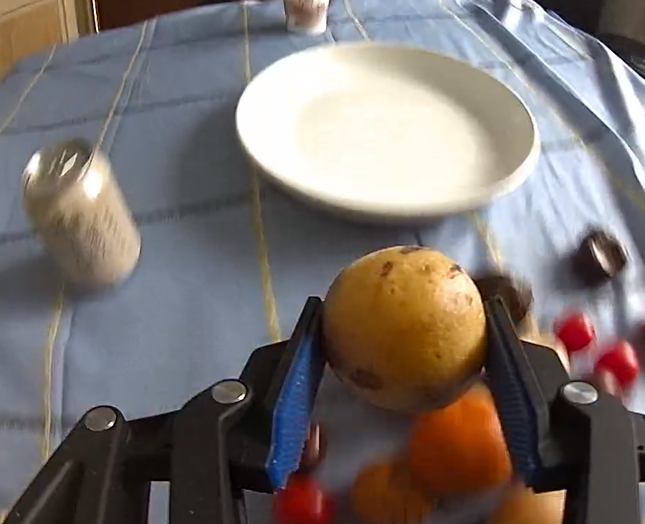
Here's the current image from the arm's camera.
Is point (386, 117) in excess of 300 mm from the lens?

Yes.

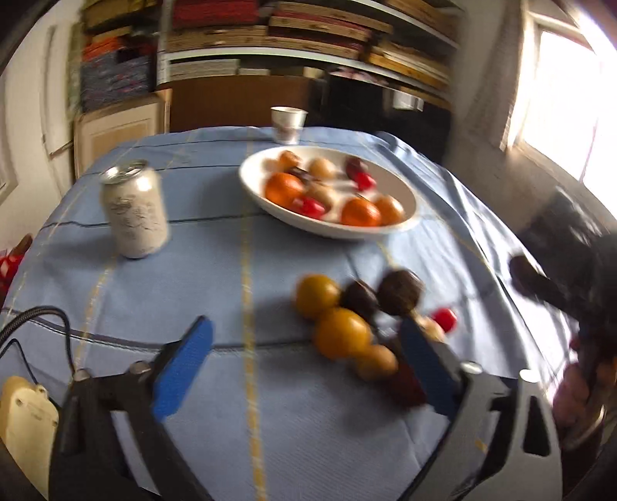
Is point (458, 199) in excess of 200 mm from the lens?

Yes.

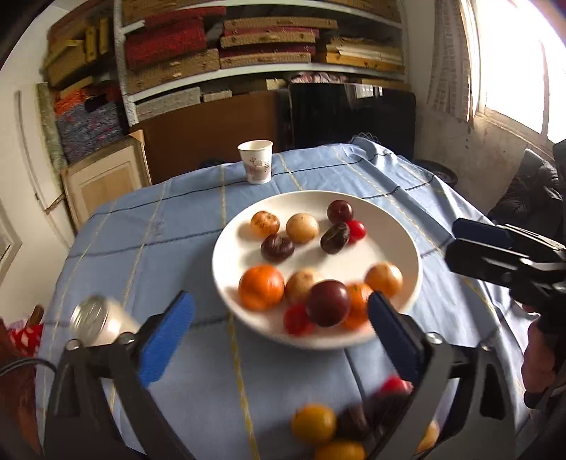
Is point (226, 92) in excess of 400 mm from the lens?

Yes.

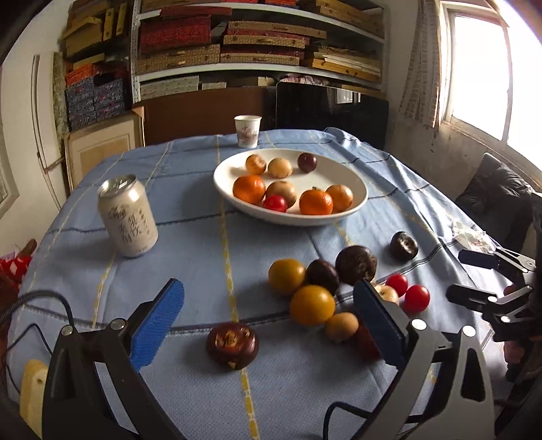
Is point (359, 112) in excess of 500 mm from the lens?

Yes.

